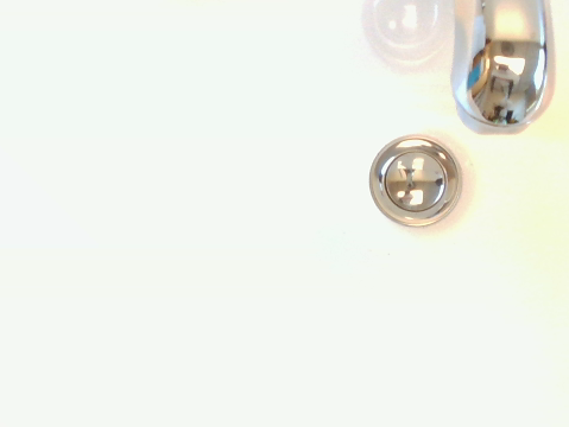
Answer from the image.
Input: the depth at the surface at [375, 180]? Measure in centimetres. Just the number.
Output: 47.5
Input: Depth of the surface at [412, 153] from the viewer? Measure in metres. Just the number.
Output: 0.474
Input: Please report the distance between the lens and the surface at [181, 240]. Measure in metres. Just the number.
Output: 0.481
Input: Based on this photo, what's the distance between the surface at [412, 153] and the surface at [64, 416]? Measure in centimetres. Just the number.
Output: 28.5
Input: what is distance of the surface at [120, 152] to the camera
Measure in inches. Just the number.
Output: 19.3
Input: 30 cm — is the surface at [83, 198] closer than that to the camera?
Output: No
